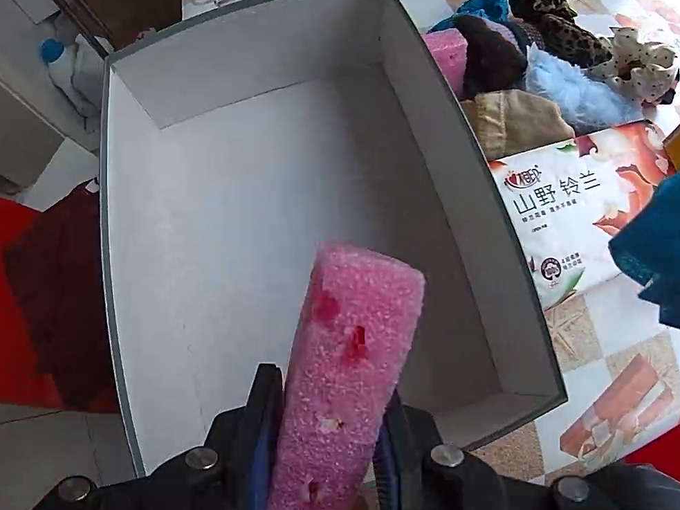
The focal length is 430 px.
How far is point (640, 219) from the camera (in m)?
0.091
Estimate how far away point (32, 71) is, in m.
0.812
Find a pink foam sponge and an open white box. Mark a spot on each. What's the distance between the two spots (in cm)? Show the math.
Pink foam sponge: pixel (349, 394), depth: about 8.5 cm
Open white box: pixel (263, 186), depth: about 31.3 cm
Offset in the image plane: about 10.1 cm
Depth offset = 31.3 - 8.5 = 22.8 cm
Distance = sqrt(offset in the image plane^2 + depth offset^2) = sqrt(10.1^2 + 22.8^2) = 24.9 cm
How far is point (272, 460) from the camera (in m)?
0.090
